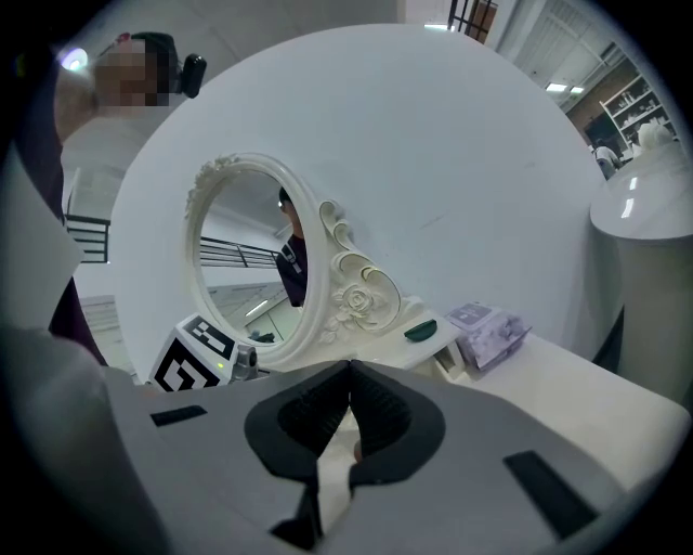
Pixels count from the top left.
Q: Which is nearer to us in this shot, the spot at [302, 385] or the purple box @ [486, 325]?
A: the spot at [302, 385]
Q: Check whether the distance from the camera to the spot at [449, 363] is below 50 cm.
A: yes
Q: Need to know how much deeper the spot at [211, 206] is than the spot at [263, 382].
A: 41.9 cm
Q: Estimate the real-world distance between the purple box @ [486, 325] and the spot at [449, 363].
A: 9.1 cm
